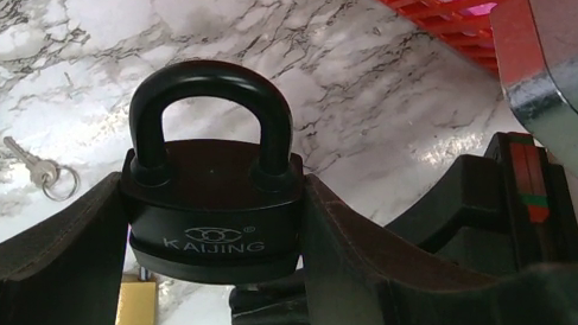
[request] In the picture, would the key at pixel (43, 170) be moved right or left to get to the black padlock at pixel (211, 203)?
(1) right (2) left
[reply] (1)
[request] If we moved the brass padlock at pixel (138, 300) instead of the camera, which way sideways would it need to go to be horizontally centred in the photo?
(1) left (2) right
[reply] (2)
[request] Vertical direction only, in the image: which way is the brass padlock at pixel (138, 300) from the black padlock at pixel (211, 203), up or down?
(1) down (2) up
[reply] (1)
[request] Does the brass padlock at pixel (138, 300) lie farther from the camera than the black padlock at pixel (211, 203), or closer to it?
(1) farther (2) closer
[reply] (1)
